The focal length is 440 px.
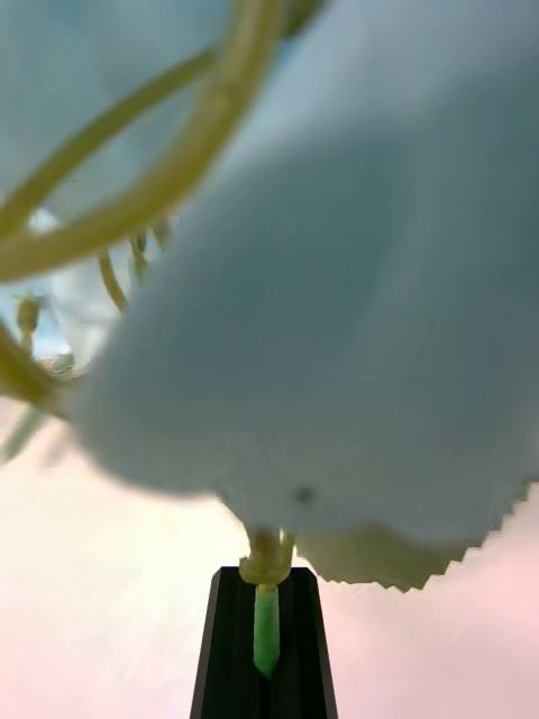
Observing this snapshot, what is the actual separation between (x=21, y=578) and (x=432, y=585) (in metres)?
0.17

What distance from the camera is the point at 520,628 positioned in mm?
155

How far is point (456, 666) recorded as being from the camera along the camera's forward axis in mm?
160

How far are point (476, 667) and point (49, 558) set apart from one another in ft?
0.57

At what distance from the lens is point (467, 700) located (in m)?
0.16

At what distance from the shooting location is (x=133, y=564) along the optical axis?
180mm

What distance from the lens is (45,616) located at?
0.19 metres

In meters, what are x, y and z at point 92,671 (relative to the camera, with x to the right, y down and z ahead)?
(-0.075, 0.134, 0.188)

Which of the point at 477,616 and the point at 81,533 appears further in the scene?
the point at 81,533

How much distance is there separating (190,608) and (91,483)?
65 mm

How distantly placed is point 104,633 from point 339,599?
102 mm

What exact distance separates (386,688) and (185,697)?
0.08 m

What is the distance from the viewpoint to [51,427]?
0.18 meters

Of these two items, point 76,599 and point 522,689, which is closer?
point 522,689

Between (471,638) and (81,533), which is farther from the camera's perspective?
(81,533)

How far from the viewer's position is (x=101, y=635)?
0.19 meters

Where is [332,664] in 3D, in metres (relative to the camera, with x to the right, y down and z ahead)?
(0.025, 0.118, 0.168)

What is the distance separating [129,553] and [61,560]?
3.2 centimetres

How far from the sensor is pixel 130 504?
0.18 m

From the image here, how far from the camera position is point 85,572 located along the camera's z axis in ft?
0.60

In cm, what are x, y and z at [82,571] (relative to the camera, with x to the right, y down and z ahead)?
(-7.8, 9.0, 18.5)
